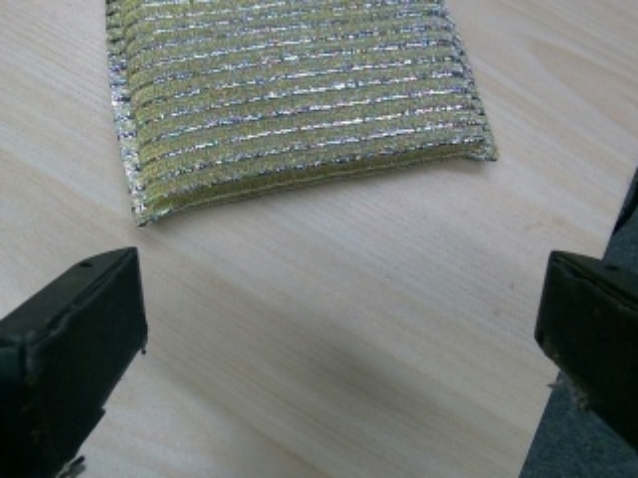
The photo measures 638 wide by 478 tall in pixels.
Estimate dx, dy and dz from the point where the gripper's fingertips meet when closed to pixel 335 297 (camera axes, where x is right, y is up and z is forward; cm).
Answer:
(0.1, -1.2, 3.7)

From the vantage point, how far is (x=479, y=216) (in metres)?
0.163

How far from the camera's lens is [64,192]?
0.147 meters

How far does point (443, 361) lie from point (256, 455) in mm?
69

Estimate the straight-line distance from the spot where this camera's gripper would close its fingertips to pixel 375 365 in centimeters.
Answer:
5.0

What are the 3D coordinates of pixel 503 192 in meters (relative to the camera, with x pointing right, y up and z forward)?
(0.070, 0.018, 0.167)

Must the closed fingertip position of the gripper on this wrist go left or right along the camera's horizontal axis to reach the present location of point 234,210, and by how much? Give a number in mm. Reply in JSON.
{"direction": "left", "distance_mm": 35}

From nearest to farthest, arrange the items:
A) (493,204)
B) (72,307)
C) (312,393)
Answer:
(72,307) < (312,393) < (493,204)

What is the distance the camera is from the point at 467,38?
18.1 cm

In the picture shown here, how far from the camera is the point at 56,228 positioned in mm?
144

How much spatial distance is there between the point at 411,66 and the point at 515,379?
4.82 inches

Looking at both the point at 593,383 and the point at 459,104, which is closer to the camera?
the point at 593,383

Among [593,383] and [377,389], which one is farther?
[377,389]

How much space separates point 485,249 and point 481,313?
0.023m

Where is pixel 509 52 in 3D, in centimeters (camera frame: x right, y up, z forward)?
(7.9, 7.7, 18.2)

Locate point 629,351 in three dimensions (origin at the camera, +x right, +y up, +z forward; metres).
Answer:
(0.050, -0.018, 0.071)

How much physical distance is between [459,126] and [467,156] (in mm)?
12

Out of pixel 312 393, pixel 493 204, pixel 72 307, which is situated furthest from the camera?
pixel 493 204

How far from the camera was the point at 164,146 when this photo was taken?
0.153 metres

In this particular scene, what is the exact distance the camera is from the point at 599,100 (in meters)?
0.181

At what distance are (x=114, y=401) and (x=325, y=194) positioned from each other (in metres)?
0.098

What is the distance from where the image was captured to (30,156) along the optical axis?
0.149m

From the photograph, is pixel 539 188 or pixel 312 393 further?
pixel 539 188

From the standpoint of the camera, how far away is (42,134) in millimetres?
151

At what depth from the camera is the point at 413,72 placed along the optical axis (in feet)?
0.564

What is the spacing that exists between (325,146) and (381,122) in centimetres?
2.4

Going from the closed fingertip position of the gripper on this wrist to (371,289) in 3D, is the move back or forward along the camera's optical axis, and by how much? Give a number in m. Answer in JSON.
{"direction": "forward", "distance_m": 0.039}
